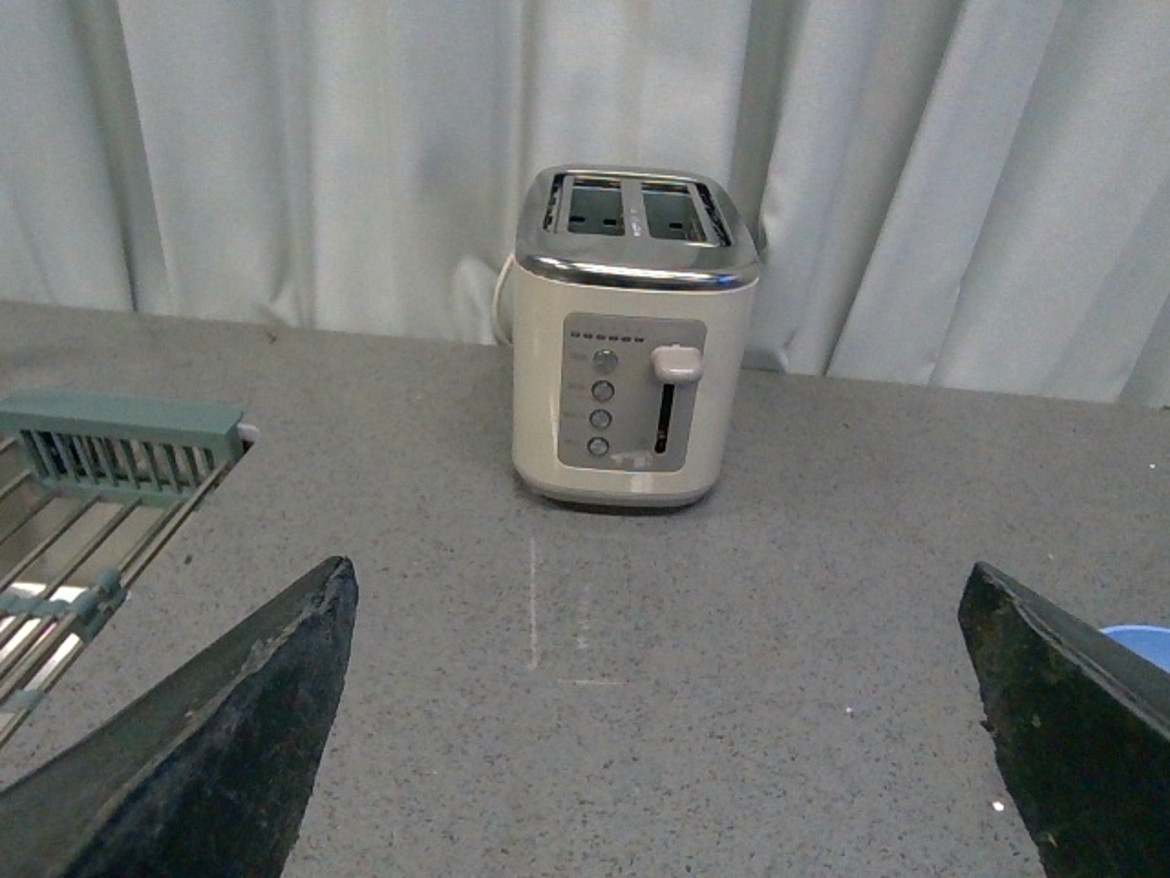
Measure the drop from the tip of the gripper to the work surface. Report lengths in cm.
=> 25.0 centimeters.
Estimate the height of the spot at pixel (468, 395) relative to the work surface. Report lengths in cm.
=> 0.0 centimeters.
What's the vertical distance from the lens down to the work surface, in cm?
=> 32.0 centimeters.
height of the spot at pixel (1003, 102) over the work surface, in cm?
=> 26.2 centimeters.
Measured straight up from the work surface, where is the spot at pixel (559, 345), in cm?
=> 13.4 centimeters.
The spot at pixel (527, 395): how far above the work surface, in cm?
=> 9.2 centimeters.
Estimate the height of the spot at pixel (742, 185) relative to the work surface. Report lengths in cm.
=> 17.9 centimeters.
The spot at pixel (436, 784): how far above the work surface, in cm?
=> 0.0 centimeters.
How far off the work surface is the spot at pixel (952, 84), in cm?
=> 27.2 centimeters.
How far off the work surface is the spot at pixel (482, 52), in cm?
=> 26.7 centimeters.
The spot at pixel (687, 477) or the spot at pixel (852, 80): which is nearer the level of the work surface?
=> The spot at pixel (687, 477).
